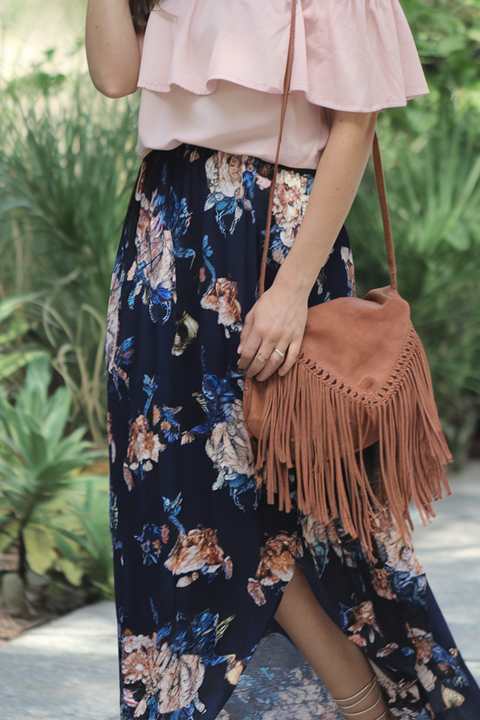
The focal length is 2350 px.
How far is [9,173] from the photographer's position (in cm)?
840

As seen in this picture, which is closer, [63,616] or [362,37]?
[362,37]

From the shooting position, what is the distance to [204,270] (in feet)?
12.4

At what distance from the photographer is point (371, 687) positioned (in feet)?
13.3

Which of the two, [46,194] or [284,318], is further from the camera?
[46,194]

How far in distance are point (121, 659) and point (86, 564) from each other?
10.2 ft

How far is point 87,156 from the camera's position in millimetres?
8436

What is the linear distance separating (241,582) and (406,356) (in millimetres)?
455

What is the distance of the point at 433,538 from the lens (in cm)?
845

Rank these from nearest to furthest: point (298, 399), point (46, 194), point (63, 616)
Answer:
point (298, 399)
point (63, 616)
point (46, 194)

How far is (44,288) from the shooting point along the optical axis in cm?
864

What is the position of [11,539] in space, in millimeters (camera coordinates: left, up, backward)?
(685, -538, -7041)

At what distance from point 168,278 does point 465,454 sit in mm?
6740

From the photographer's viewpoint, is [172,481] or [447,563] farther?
[447,563]

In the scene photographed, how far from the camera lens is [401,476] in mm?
3710

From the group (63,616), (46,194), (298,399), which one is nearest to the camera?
(298,399)

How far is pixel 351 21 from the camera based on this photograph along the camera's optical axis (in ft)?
12.1

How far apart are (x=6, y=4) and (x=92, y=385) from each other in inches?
135

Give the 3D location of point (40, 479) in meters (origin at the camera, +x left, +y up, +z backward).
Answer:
(0.58, -0.35, -6.84)

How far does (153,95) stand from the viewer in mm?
3901

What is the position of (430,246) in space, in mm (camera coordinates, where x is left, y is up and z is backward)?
(-757, 449, -9323)

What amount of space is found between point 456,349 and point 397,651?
5.65 m

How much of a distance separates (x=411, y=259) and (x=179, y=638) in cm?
563
